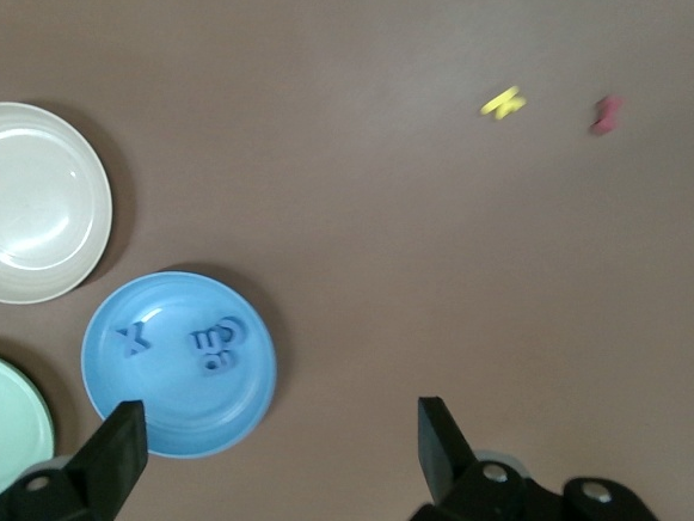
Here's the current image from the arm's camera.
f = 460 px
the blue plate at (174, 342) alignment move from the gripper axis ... 5.3 in to the left, then 3.5 in down.
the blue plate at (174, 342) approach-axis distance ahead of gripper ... 12.5 in.
